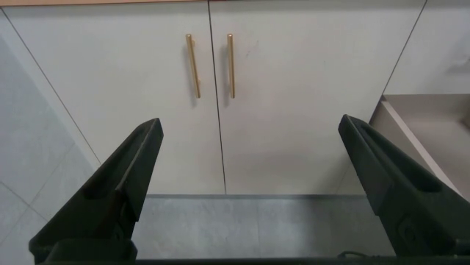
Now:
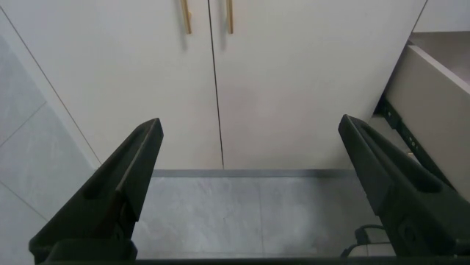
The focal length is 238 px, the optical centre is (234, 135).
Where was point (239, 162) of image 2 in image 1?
[240, 188]
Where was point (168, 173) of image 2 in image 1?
[175, 196]
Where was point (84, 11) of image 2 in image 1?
[111, 78]
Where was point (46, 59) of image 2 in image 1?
[76, 111]
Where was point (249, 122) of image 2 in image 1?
[248, 158]
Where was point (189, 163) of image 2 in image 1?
[196, 189]
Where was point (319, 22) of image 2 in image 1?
[307, 86]
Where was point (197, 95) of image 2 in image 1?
[204, 138]
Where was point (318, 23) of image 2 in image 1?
[306, 86]
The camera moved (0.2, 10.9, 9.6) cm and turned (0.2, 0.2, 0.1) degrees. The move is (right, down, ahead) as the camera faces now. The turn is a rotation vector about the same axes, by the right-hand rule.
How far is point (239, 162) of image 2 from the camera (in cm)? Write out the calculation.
Same point in image 1: (240, 188)
Lens distortion: small
Without the rotation = (240, 188) rotated by (-0.2, -0.2, -0.1) degrees = (239, 189)
Parallax in y = 189 - 162 = 27 px
Pixels from centre = 189 - 135 = 54 px
Depth = (focal length * move down - pixels from centre * move ahead) / parallax = (238 * 10.9 - 54 * 9.6) / 27 = (2594.2 - 518.4) / 27 = 2075.8 / 27 = 76.9 cm
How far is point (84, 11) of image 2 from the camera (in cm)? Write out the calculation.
Same point in image 1: (111, 78)
Lens distortion: small
Without the rotation = (111, 78) rotated by (-0.2, -0.2, -0.1) degrees = (110, 79)
Parallax in y = 79 - 11 = 68 px
Pixels from centre = 79 - 135 = -56 px
Depth = (focal length * move down - pixels from centre * move ahead) / parallax = (238 * 10.9 - (-56) * 9.6) / 68 = (2594.2 - (-537.6)) / 68 = 3131.8 / 68 = 46.1 cm
